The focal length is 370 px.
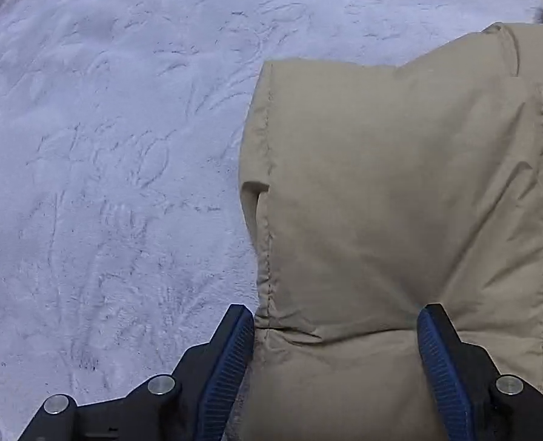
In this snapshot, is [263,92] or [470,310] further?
[263,92]

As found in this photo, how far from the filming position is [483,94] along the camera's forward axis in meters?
0.118

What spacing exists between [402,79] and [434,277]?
0.076 m

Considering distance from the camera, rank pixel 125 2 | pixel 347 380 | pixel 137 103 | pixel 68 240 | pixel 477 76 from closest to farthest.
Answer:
pixel 347 380, pixel 477 76, pixel 68 240, pixel 137 103, pixel 125 2

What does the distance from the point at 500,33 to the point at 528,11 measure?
0.389ft

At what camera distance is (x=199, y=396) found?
7.7 cm

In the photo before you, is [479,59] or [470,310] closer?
[470,310]

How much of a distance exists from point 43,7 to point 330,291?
0.390 m

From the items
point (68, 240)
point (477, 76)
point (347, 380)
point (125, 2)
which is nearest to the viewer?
point (347, 380)

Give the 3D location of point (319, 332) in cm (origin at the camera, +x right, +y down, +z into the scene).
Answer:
(1.4, 3.3, 10.6)

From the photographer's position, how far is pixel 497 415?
0.061 metres

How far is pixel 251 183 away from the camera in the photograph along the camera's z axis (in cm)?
12.9

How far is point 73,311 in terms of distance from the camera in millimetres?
143

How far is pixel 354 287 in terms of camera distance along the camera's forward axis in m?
0.107

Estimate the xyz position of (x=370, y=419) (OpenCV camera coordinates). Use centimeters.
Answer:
(2.6, 5.6, 9.2)

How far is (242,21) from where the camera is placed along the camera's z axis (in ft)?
0.695

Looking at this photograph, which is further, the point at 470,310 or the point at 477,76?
the point at 477,76

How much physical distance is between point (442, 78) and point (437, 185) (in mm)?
51

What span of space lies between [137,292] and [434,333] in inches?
4.38

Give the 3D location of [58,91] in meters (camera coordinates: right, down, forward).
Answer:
(-0.144, -0.082, 0.208)

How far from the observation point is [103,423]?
72mm

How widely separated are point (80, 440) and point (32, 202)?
146 millimetres

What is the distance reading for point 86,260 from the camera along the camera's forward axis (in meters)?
0.152
